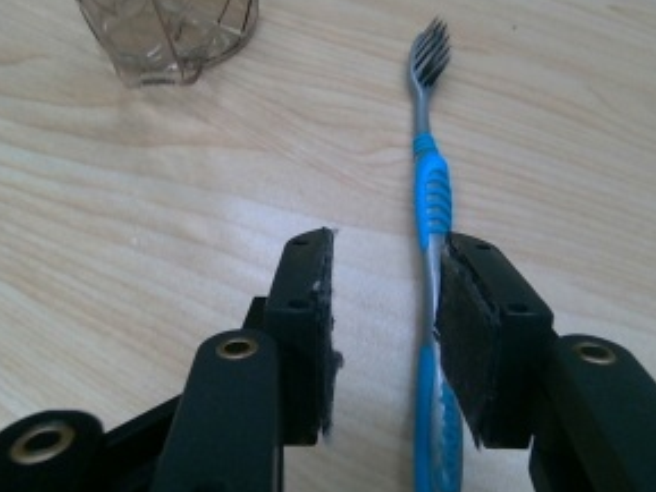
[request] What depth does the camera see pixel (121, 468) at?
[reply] Around 2.5 in
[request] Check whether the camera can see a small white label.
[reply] No
